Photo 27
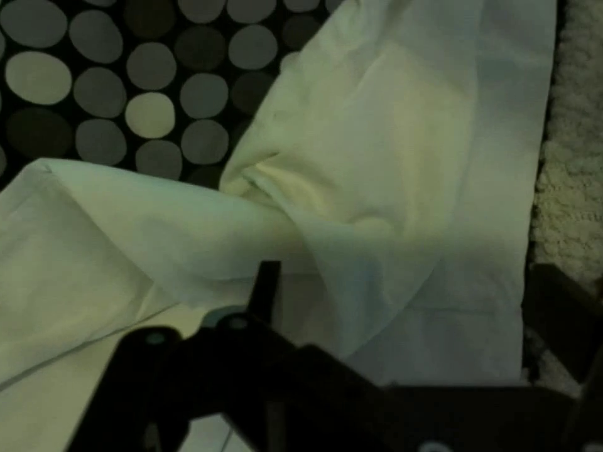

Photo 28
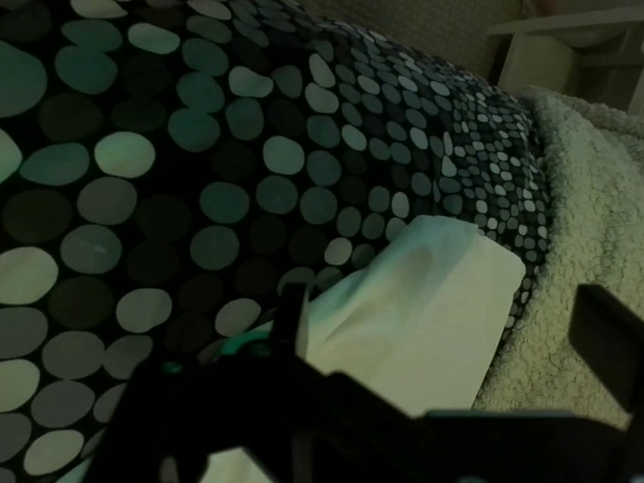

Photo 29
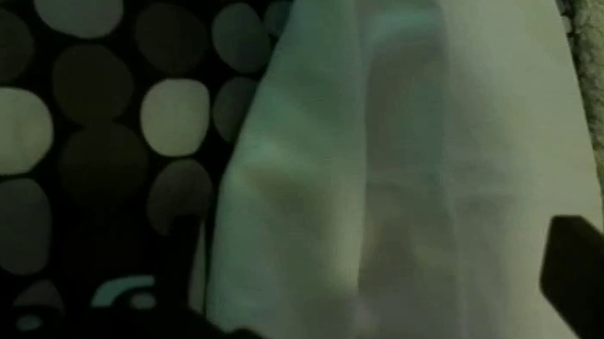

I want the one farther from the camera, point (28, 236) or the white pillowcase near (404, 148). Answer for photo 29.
the white pillowcase near (404, 148)
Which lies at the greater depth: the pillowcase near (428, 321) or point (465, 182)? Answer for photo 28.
point (465, 182)
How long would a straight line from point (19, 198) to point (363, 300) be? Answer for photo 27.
roughly 17.8 cm
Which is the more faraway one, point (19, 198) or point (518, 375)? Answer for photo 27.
point (518, 375)
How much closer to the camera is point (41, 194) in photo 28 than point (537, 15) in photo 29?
11.7 cm
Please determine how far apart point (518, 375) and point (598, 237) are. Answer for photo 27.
roughly 10.3 cm
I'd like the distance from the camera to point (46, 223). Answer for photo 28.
roughly 25.2 cm
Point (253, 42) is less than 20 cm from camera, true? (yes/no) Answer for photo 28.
no
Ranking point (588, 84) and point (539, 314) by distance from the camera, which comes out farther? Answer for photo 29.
point (588, 84)
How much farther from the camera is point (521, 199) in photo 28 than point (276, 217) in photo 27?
23.1 cm
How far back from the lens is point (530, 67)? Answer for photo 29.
roughly 34.4 cm
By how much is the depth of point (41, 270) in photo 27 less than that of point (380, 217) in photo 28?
13.9 cm
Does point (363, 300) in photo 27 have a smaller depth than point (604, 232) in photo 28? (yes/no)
yes
